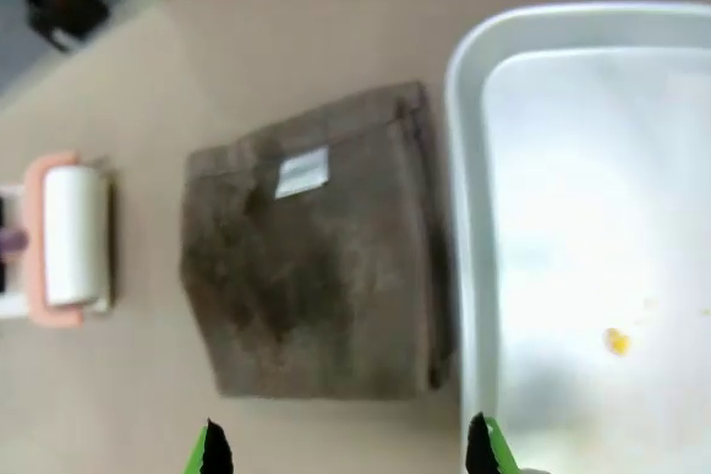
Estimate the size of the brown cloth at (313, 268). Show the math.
Actual size ~ 16.9 cm
Endpoints: (297, 116), (327, 397)
Apparent size = sqrt((327 - 297)**2 + (397 - 116)**2) = 283 px
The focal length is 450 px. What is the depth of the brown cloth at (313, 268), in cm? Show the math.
Distance from the camera = focal length * actual size / apparent size = 450 * 16.9 / 283 = 26.9 cm
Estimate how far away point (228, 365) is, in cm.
27.9
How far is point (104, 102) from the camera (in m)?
0.34
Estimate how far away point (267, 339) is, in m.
0.27
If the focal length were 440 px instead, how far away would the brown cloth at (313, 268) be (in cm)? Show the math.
Distance from the camera = focal length * actual size / apparent size = 440 * 16.9 / 283 = 26.3 cm
